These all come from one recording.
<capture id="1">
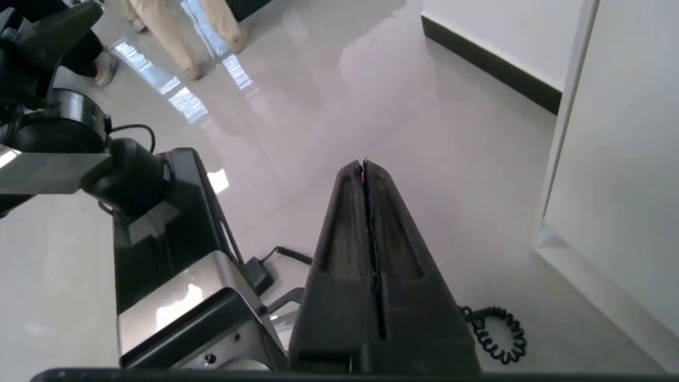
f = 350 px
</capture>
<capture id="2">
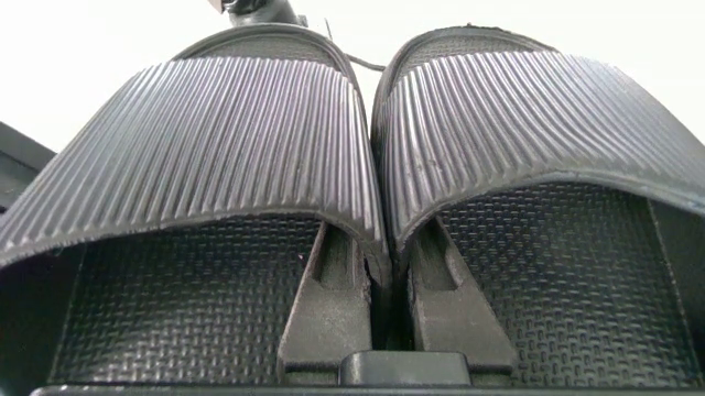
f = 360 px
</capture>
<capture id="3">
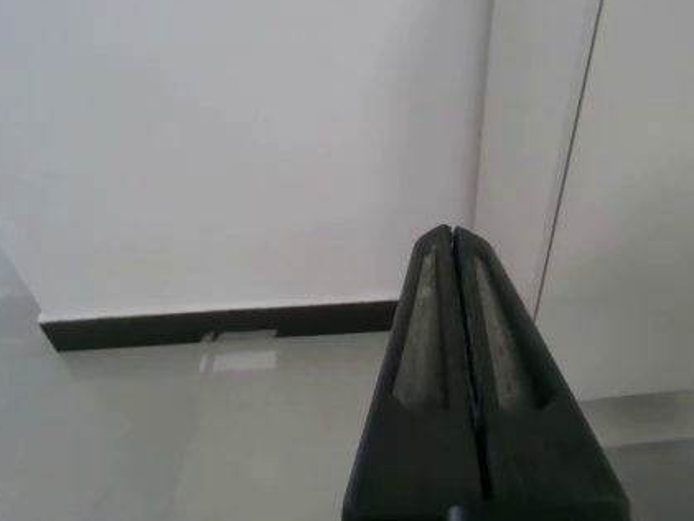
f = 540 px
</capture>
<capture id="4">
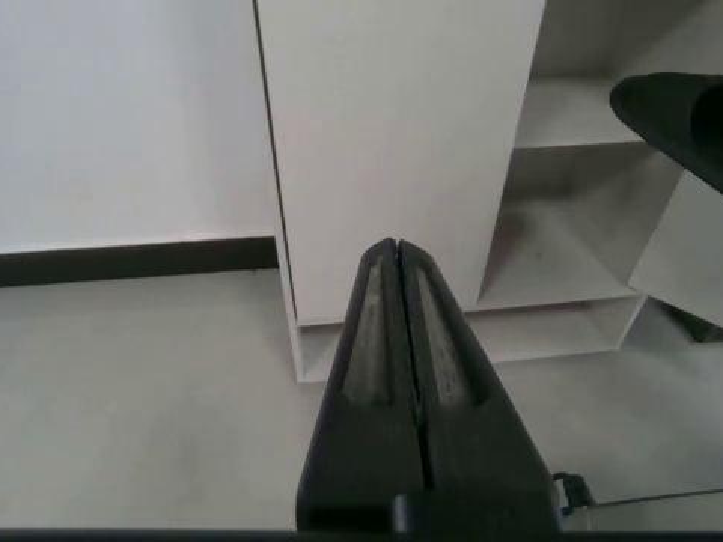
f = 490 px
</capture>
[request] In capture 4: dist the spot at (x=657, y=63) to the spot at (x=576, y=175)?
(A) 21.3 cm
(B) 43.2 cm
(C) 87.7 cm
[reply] (A) 21.3 cm
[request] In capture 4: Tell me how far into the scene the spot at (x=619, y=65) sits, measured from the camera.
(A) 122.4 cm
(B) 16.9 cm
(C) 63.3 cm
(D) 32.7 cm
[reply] (C) 63.3 cm
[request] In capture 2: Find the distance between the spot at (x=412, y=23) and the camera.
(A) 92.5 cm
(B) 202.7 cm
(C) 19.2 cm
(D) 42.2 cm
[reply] (A) 92.5 cm
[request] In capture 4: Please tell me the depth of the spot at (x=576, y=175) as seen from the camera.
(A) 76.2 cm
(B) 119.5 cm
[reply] (A) 76.2 cm
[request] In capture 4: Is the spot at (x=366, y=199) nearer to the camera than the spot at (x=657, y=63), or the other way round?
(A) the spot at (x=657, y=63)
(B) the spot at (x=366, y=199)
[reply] (B) the spot at (x=366, y=199)
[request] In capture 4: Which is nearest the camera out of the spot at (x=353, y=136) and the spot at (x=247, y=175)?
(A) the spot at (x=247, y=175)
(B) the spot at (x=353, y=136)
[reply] (B) the spot at (x=353, y=136)
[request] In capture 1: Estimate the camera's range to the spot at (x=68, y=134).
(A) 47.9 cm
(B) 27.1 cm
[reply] (B) 27.1 cm
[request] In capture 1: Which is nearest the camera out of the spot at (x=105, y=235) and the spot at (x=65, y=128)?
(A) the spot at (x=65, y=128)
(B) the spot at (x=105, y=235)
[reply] (A) the spot at (x=65, y=128)
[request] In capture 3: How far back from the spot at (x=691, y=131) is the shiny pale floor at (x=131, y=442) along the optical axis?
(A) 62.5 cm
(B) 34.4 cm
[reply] (B) 34.4 cm
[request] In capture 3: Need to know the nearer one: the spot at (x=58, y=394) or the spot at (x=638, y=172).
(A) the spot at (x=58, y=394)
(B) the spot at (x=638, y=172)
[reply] (B) the spot at (x=638, y=172)
